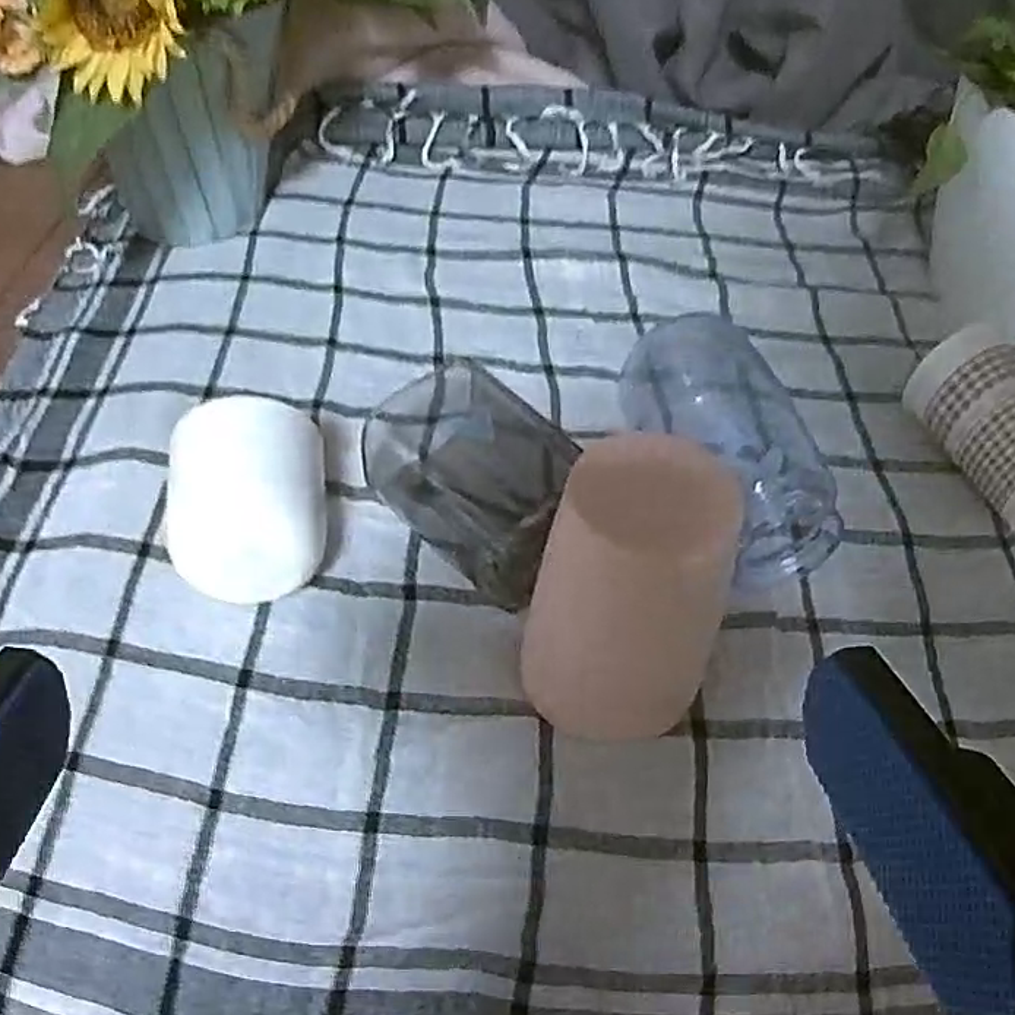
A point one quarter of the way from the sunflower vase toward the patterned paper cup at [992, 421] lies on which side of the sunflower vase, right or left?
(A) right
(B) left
(A) right
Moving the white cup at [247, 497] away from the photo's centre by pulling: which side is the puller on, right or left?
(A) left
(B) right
(A) left
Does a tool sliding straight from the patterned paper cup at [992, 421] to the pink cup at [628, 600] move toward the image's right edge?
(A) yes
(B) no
(B) no
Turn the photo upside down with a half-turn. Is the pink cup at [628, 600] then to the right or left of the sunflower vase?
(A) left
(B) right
(A) left
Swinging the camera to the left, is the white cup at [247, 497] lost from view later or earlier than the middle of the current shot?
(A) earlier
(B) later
(B) later
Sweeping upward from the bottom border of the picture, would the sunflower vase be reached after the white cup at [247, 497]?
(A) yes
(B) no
(A) yes
